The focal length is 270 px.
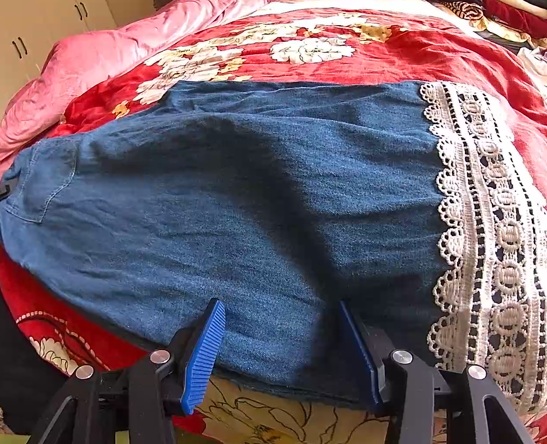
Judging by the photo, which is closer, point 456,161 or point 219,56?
point 456,161

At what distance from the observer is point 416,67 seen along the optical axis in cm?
21.3

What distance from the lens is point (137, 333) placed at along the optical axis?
122 millimetres

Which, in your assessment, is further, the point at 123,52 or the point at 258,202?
the point at 123,52

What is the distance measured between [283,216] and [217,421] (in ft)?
0.429

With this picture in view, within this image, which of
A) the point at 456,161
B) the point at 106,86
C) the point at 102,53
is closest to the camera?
the point at 456,161

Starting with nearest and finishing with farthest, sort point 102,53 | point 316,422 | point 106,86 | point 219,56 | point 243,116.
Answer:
point 316,422 → point 243,116 → point 219,56 → point 106,86 → point 102,53

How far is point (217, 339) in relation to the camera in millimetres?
100

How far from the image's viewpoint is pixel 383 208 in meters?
0.116

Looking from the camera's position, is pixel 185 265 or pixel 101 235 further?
pixel 101 235

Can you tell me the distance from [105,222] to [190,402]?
150 millimetres

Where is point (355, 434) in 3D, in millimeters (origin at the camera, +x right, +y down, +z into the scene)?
(38, 98, 90)

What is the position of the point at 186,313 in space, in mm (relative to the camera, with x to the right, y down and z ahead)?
(-44, 45, 123)

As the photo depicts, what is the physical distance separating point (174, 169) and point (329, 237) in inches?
4.39

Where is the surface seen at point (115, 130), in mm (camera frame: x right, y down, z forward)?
(-148, -88, 209)

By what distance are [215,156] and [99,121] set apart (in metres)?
0.312

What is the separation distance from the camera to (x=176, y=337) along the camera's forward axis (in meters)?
0.085

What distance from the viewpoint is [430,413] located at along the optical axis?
4.4 centimetres

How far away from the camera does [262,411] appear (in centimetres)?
11.1

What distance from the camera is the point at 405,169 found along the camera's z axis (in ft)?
0.411

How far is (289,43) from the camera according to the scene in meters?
0.325

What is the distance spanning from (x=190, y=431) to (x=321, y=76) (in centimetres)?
32.9

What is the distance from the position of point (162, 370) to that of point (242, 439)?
105 millimetres
